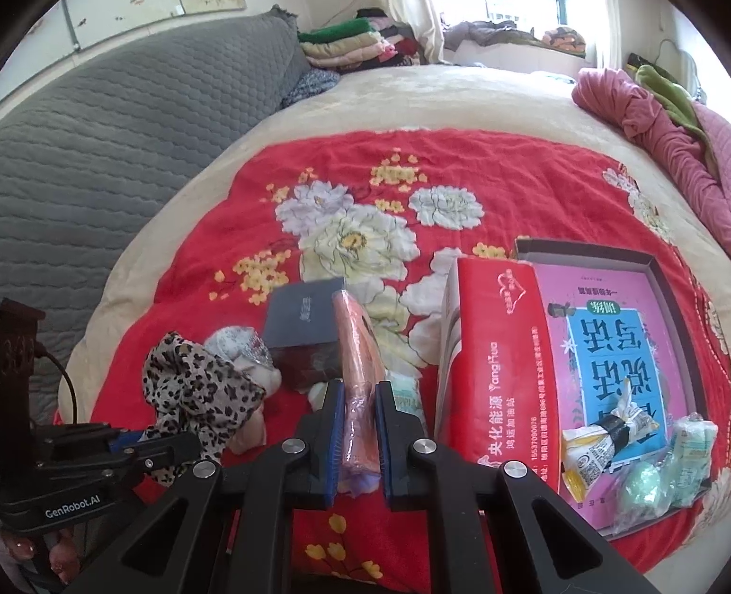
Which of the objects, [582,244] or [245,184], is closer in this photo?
[582,244]

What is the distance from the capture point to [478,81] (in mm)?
940

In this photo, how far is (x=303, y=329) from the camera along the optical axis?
236 millimetres

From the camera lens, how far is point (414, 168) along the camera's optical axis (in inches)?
18.44

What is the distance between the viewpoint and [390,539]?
16.7 cm

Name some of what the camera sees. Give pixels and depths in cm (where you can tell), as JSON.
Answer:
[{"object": "grey quilt", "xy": [108, 146]}, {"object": "red carton", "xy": [498, 364], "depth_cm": 16.2}, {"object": "open box lid", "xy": [652, 292]}, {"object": "dark blue box", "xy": [304, 316], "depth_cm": 24.5}, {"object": "pink quilt", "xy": [662, 112]}, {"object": "wrapped pink soft pack", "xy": [356, 364], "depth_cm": 12.8}]

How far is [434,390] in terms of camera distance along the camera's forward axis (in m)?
0.239

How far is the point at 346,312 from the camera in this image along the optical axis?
0.155 m

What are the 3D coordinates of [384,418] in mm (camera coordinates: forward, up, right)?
(93, -41, 6)

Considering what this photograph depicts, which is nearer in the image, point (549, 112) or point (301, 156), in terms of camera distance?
point (301, 156)

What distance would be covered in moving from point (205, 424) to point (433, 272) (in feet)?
0.879

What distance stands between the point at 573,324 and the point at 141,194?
899 mm

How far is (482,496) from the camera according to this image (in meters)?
0.060

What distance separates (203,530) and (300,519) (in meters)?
0.196

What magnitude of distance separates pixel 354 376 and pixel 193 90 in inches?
42.04

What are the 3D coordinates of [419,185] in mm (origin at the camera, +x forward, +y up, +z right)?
(445, 181, 87)

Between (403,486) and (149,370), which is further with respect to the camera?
(149,370)

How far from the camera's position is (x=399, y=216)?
402 mm
